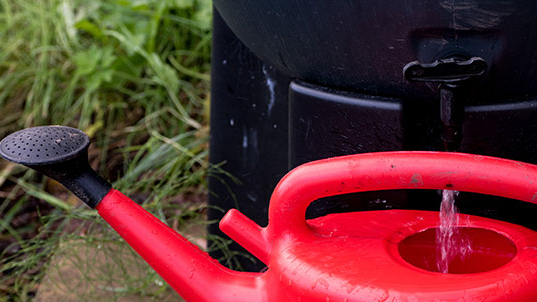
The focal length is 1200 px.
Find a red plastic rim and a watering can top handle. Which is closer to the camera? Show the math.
Red plastic rim: pixel (459, 263), depth ≈ 118.4 cm
Watering can top handle: pixel (492, 185), depth ≈ 105.3 cm
Compare the depths: 105.3 < 118.4
Closer to the camera: watering can top handle
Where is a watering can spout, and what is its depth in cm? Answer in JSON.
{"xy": [162, 254], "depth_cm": 118.6}
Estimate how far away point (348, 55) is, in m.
1.159
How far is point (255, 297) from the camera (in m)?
1.157
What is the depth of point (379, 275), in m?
1.064
